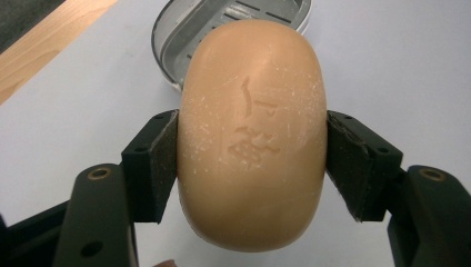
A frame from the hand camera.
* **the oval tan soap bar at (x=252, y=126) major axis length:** 0.09 m
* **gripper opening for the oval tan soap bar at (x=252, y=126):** 0.06 m
